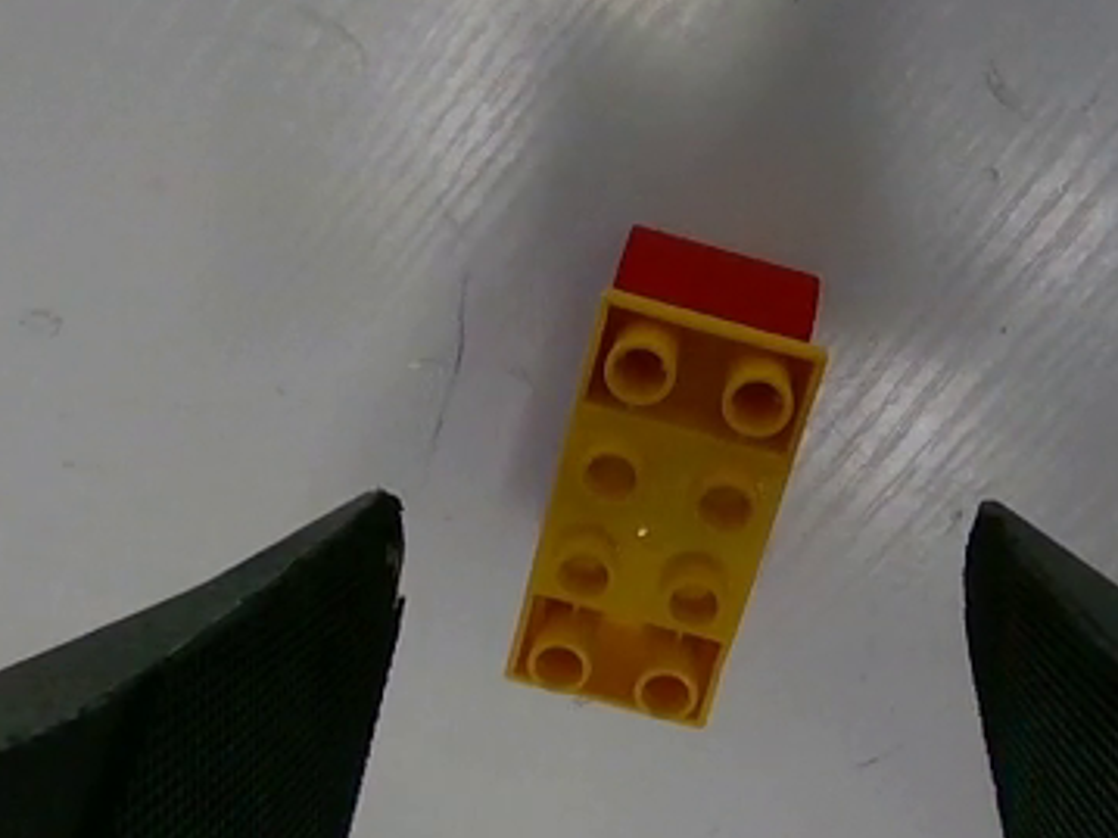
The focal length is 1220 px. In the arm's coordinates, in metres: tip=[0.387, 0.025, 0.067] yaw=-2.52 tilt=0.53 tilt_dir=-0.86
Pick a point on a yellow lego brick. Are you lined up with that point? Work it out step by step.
Yellow lego brick: at (692, 400)
Spot straight below the gripper: (695, 453)
Gap right in the picture ≈ -0.001 m
Gap up in the picture ≈ 0.007 m
Picture right, in the arm's axes = (cos(yaw), sin(yaw)) = (cos(-2.52), sin(-2.52)) = (-0.813, -0.582)
Picture up, in the arm's axes = (-sin(yaw), cos(yaw)) = (0.582, -0.813)
Move = gap right × picture right + gap up × picture up = -0.001 × (-0.813, -0.582) + 0.007 × (0.582, -0.813) = (0.005, -0.005) m
Goal = tip + move = (0.387, 0.025) + (0.005, -0.005) = (0.392, 0.020) m
Distance to move = √(0.005² + (-0.005)²) = 0.007 m
Lined up (within 0.02 m)? 0.007 < 0.02, so yes
